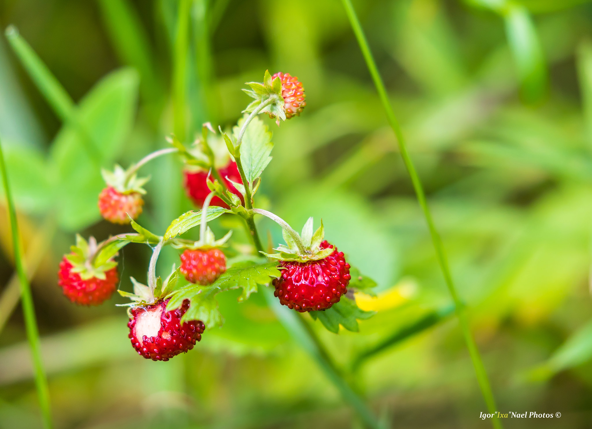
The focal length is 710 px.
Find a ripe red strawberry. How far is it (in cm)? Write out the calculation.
Pixel: (162, 331)
Edge pixels: (127, 326), (201, 334)
Span in pixels = sqrt((201 - 127)^2 + (334 - 326)^2) = 74 px
True span ≈ 1.1 cm
Distance from the camera = focal length * true span / span in pixels = 710 * 1.1 / 74 = 10.6 cm
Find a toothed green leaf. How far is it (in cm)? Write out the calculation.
Pixel: (254, 148)
Edge pixels: (251, 189), (253, 118)
Span in pixels = sqrt((253 - 251)^2 + (189 - 118)^2) = 71 px
True span ≈ 1.2 cm
Distance from the camera = focal length * true span / span in pixels = 710 * 1.2 / 71 = 12.0 cm
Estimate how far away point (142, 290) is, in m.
0.111
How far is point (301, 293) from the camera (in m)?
0.106
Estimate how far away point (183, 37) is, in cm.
15.9
